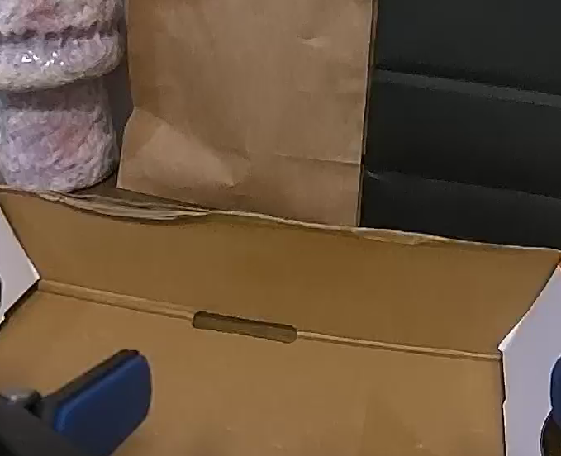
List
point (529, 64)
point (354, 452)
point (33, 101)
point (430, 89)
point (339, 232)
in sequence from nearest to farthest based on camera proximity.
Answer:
point (354, 452) → point (339, 232) → point (529, 64) → point (430, 89) → point (33, 101)

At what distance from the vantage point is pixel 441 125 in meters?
0.356

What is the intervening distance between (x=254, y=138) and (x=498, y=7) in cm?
19.7

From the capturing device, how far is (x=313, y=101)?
416 millimetres

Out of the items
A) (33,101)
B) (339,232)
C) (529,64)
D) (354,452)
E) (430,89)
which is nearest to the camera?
(354,452)

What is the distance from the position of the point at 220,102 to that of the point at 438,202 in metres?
0.176

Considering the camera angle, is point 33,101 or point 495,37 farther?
point 33,101

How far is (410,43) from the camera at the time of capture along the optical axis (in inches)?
13.48

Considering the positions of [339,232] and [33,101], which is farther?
[33,101]

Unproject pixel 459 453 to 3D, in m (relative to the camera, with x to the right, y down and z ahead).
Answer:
(0.078, 0.102, 0.255)

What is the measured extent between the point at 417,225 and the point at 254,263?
121mm

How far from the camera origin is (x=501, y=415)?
27.3 cm

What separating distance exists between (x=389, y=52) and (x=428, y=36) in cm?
2.5

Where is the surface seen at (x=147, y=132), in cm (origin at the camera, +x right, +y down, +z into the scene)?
(-11.0, -7.7, 49.3)

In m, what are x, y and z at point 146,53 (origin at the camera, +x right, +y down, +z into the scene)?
(-0.110, -0.139, 0.473)

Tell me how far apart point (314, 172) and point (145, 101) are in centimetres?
16.4

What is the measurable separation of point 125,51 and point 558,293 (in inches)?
15.38

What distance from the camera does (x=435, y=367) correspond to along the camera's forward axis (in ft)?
1.010

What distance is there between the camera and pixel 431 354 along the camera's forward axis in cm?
31.6

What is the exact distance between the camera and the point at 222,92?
0.439 metres

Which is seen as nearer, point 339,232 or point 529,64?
point 339,232

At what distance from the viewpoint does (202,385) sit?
300 millimetres

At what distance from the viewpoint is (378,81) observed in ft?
1.175
